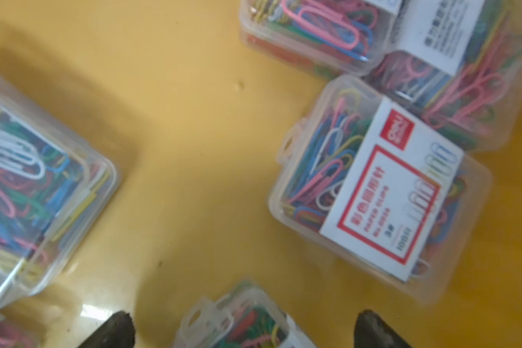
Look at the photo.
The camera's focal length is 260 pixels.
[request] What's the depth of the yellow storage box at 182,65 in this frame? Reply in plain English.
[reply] Close to 10.3 centimetres.
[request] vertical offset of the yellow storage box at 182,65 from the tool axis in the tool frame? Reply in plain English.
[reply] Go 7.9 centimetres up.
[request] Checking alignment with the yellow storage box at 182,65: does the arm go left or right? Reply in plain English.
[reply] Looks like left.
